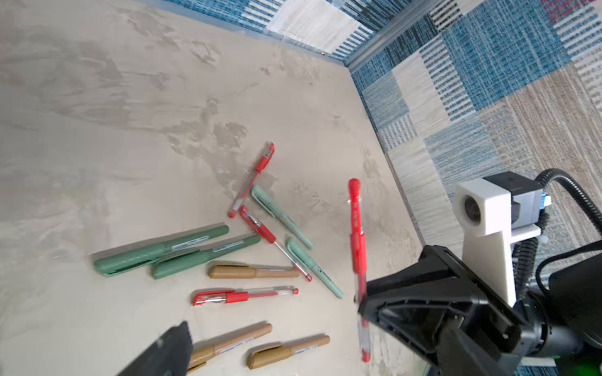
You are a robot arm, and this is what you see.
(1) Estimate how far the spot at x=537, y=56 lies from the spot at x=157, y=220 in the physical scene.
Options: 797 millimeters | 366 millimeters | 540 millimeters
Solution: 797 millimeters
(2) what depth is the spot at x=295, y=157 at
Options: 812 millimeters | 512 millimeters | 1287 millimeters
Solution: 512 millimeters
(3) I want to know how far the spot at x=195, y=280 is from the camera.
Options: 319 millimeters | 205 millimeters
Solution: 319 millimeters
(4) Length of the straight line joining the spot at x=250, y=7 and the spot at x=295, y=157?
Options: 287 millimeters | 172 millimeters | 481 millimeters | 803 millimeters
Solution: 287 millimeters
